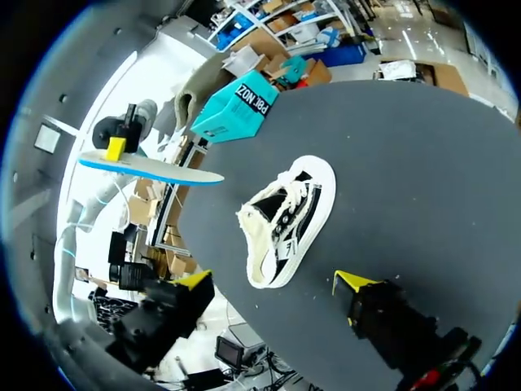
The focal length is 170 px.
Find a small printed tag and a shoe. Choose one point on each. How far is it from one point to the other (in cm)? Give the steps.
Small printed tag: pixel (286, 248), depth ≈ 26.2 cm
Shoe: pixel (285, 216), depth ≈ 24.8 cm
Offset across the image ≈ 5.2 cm
Depth offset = 26.2 - 24.8 = 1.4 cm
Total distance = √(offset across the image² + depth offset²) = √(5.2² + 1.4²) = 5.4 cm
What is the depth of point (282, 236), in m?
0.253
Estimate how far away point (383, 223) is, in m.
0.225
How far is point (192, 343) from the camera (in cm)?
156.4
